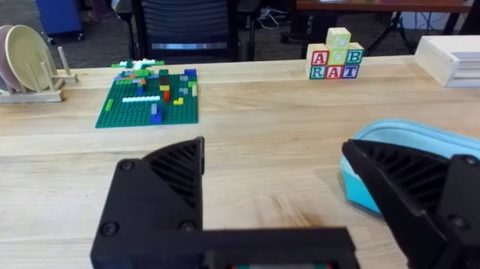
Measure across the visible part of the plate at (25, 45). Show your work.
Real size ≈ 11.2 cm
Edges: (25, 26), (28, 88)
Size in the image = √((28 - 25)² + (88 - 26)²) = 62 px
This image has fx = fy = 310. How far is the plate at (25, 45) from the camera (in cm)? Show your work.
Distance from the camera = focal length × real size / size in the image = 310 × 11.2 / 62 = 56.0 cm
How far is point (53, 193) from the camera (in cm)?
38.4
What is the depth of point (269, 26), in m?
3.530
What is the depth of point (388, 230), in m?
0.329
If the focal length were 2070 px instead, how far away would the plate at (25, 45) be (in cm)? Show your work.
Distance from the camera = focal length × real size / size in the image = 2070 × 11.2 / 62 = 373.9 cm
